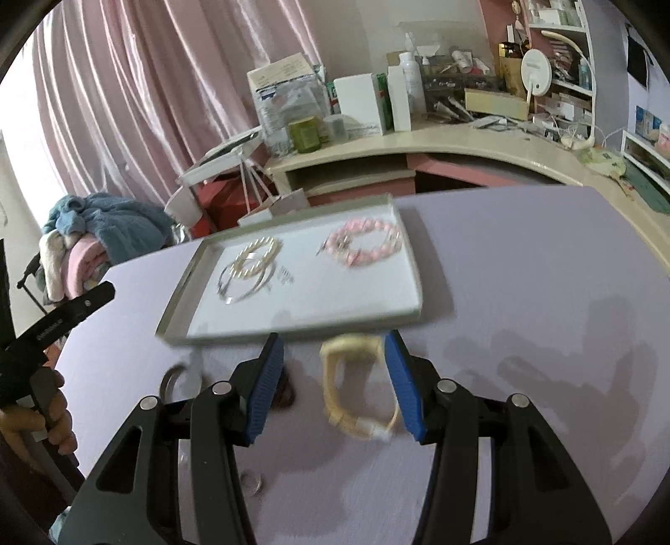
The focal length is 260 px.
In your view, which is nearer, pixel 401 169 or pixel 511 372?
pixel 511 372

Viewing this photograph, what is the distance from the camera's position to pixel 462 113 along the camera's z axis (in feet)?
2.041

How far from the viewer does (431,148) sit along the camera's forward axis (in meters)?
0.549

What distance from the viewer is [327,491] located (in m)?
0.134

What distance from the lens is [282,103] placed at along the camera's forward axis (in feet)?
1.969

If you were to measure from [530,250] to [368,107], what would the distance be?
57.7cm

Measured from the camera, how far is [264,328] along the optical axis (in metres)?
0.258

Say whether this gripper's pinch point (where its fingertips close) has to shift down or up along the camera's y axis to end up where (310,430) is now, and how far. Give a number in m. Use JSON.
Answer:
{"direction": "down", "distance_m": 0.086}

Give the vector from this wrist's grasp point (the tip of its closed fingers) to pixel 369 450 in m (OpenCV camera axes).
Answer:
(0.024, 0.091, 0.023)

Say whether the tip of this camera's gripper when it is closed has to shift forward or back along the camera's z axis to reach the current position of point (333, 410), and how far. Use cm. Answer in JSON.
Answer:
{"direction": "forward", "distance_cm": 3.4}

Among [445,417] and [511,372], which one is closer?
[445,417]

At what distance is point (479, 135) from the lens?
0.547 m

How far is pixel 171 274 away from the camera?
0.391 m

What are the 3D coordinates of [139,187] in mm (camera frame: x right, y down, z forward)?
(-1000, -435, 994)

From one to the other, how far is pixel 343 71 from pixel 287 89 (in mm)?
349

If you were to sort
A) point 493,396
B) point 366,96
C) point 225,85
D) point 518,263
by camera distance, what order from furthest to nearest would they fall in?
point 225,85 > point 366,96 > point 518,263 > point 493,396

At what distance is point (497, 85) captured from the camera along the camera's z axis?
2.060 feet

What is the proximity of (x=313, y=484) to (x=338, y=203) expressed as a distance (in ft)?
1.059

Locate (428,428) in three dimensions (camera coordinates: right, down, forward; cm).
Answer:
(2.7, 4.5, 6.2)

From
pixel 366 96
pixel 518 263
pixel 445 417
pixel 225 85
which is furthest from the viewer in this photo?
pixel 225 85

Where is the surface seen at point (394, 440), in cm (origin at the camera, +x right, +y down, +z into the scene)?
(4.3, 12.0, 15.3)

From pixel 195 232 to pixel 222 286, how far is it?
1.917 ft

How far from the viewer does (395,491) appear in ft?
0.410

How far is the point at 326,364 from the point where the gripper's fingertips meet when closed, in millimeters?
65

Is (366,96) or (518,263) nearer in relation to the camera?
(518,263)

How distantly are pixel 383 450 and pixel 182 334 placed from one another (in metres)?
0.263

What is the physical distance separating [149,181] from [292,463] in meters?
1.301
